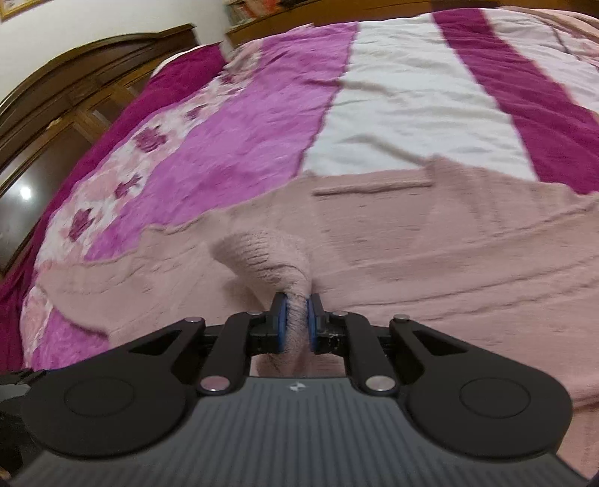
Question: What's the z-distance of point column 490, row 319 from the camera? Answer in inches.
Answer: 5.5 inches

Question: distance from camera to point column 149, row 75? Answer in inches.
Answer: 48.0 inches

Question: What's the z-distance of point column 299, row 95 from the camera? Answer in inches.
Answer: 23.6 inches

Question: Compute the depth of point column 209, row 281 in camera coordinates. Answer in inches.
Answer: 10.5 inches

